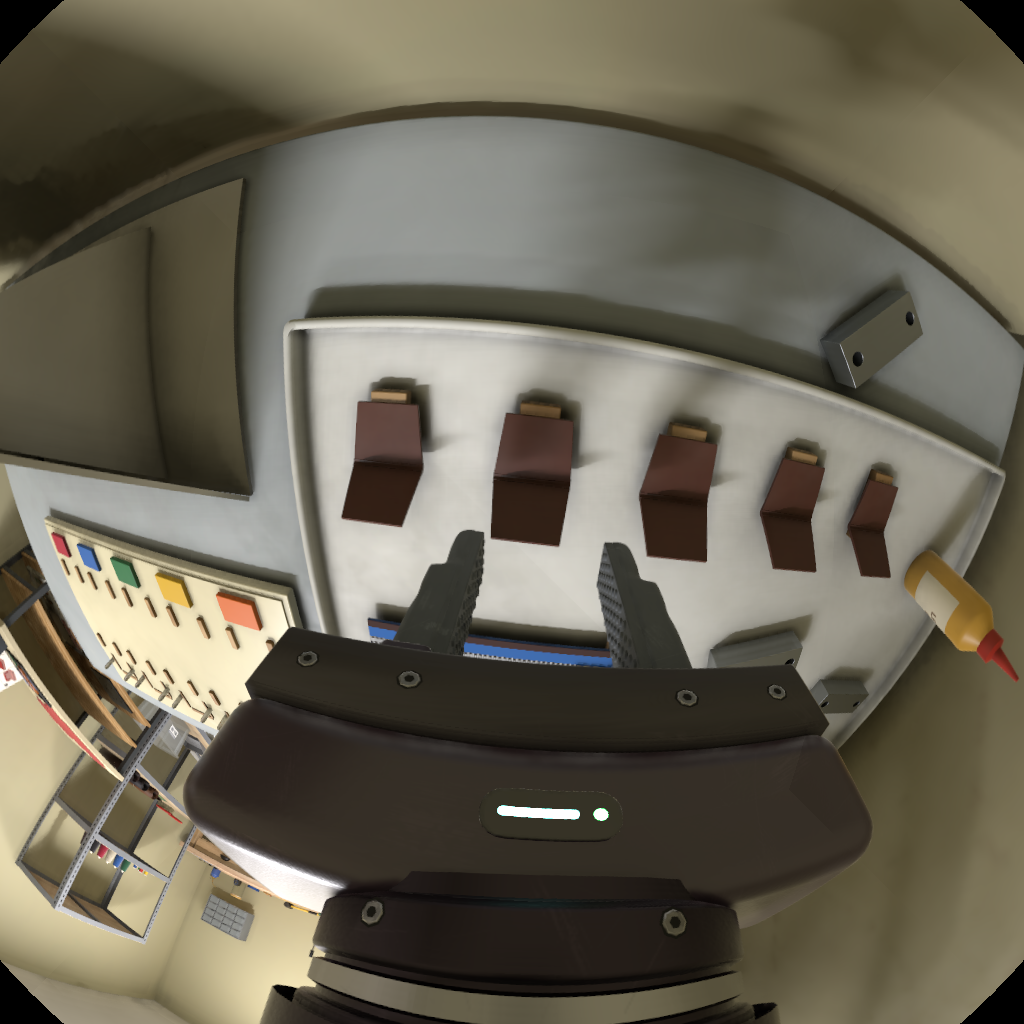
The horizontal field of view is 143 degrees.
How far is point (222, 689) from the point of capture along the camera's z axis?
309mm

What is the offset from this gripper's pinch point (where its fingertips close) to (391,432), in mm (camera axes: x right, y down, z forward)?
(-68, -56, 21)

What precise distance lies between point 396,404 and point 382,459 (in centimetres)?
2.9

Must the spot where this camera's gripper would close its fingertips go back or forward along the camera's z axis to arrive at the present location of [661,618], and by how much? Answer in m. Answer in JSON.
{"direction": "back", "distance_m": 0.053}

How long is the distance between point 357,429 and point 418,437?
1.23 inches

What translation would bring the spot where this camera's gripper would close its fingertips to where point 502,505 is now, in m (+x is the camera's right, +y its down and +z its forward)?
(-0.016, -0.021, 0.021)

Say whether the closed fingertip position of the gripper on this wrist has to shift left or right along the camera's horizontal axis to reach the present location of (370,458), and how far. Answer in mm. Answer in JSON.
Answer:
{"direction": "left", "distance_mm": 81}

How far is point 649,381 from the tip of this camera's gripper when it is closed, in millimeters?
93

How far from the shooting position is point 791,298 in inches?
5.89

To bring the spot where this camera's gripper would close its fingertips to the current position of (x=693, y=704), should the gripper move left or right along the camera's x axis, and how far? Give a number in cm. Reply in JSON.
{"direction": "right", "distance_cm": 2.1}

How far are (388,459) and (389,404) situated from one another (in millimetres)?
27

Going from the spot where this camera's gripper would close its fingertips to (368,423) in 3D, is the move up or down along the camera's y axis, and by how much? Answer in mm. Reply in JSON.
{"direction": "up", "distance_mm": 60}

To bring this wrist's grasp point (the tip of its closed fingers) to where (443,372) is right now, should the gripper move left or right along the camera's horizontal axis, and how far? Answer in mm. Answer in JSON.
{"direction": "left", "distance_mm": 43}

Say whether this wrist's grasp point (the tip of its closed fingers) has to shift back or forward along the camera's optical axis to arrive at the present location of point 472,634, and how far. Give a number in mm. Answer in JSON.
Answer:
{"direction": "forward", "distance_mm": 86}

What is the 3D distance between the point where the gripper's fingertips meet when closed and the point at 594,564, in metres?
0.07

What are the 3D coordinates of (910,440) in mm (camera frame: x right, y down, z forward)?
(246, -44, 165)

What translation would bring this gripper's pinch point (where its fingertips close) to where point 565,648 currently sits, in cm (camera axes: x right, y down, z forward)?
(2.0, 6.3, 7.3)

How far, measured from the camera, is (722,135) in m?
0.12

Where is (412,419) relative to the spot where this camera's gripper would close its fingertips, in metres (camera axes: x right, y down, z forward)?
(-0.057, -0.061, 0.018)

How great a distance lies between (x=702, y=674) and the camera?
71 millimetres
